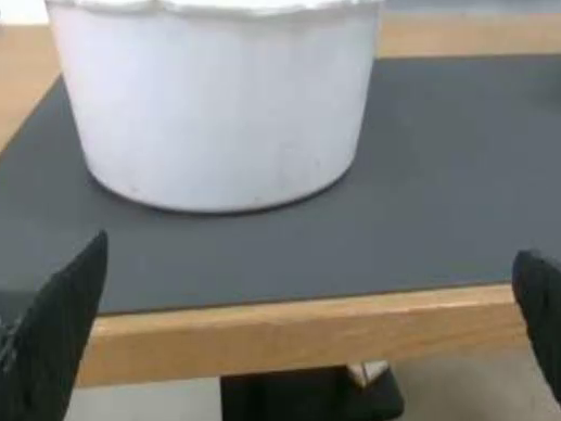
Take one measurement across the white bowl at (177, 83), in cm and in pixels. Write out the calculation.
Real span ≈ 19.1 cm
Edge pixels: (64, 83), (369, 83)
Apparent span = 369 − 64 = 305 px
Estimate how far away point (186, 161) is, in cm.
31.0
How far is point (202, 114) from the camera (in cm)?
29.6
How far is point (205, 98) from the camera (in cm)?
29.0
